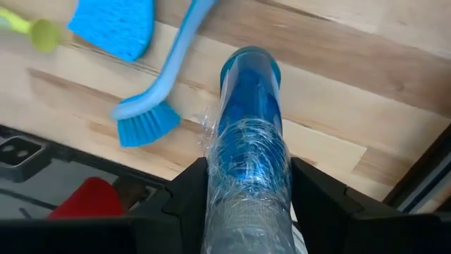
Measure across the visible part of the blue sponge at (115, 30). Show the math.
Real span ≈ 7.5 cm
Edge pixels: (72, 30), (152, 30)
Span in the image = 152 - 72 = 80 px
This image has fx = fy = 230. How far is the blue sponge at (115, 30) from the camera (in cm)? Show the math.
Depth = focal length × real span / span in the image = 230 × 7.5 / 80 = 21.6 cm
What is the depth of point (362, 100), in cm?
21.3
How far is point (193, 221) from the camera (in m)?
0.074
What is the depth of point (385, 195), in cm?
25.8
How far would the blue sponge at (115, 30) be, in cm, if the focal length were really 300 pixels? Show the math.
Depth = focal length × real span / span in the image = 300 × 7.5 / 80 = 28.1 cm
